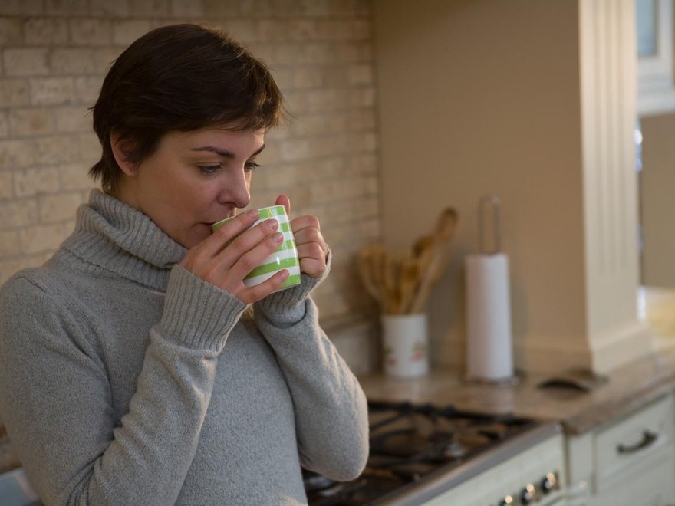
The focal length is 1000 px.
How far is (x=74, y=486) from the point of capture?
1060 millimetres

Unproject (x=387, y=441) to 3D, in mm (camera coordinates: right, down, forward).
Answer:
(102, 386, 2045)

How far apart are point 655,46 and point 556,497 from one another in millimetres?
1590

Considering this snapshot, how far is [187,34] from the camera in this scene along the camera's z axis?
111cm

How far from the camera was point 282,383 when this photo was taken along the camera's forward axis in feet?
4.15

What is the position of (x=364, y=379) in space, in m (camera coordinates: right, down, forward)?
(0.07, 0.33, 2.59)

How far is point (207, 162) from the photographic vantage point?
1.12 metres

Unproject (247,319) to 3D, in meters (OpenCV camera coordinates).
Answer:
(-0.12, 0.09, 1.29)

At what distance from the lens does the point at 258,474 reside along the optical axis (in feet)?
3.88

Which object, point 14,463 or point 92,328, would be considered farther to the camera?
point 14,463

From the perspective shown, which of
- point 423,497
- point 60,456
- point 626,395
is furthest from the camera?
point 626,395

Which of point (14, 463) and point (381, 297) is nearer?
point (14, 463)

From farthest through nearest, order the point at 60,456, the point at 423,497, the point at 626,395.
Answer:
1. the point at 626,395
2. the point at 423,497
3. the point at 60,456

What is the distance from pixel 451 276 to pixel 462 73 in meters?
0.53

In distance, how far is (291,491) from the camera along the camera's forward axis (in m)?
1.24

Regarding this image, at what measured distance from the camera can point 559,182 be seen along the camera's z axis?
2.43m

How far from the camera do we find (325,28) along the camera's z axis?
2.53 m

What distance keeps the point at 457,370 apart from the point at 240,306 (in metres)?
1.64

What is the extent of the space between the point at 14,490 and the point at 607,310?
59.5 inches

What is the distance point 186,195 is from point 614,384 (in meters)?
1.53

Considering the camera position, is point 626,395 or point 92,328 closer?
point 92,328

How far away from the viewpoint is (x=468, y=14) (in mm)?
2526

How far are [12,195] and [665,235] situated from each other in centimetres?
251
